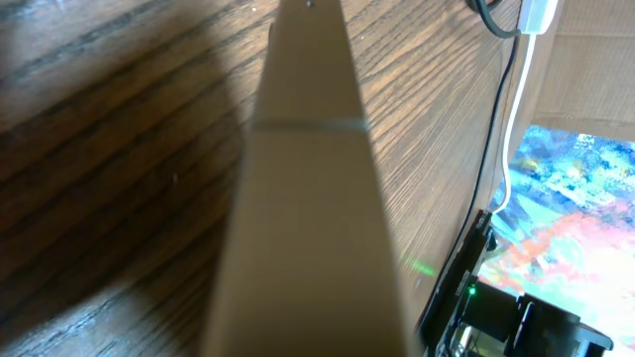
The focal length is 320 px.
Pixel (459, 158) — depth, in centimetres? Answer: It's roughly 31.7 cm from the lens.
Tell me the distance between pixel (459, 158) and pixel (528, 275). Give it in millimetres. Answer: Straight line: 994 mm.
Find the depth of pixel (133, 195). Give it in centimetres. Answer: I'd estimate 7.7 cm.
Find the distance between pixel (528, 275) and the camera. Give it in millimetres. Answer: Maybe 1064 mm.
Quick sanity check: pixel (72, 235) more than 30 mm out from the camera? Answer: Yep
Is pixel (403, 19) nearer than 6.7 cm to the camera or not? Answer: Nope
